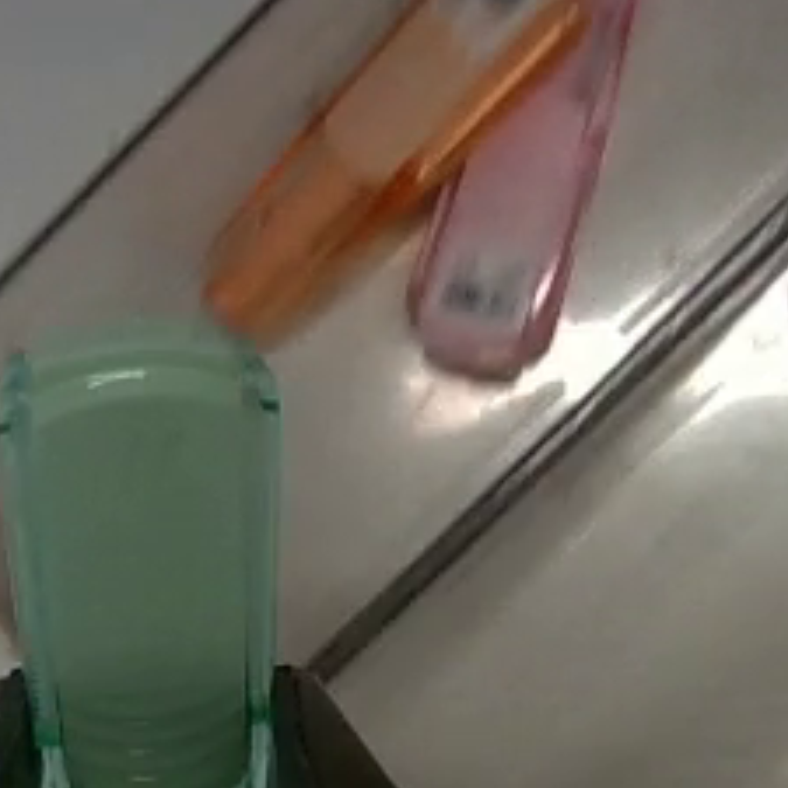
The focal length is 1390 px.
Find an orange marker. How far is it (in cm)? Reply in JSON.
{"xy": [404, 131], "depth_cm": 24.4}
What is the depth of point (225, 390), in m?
0.132
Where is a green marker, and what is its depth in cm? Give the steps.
Position in the image: (134, 625)
Endpoints: (29, 688), (271, 688)
Apparent span = 271 - 29 = 242 px
Physical span ~ 2.5 cm
Distance = focal length * physical span / apparent span = 1390 * 2.5 / 242 = 14.4 cm
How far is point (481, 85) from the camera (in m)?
0.239
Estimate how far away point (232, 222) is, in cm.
26.6
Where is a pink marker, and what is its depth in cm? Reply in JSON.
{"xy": [530, 173], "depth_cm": 24.4}
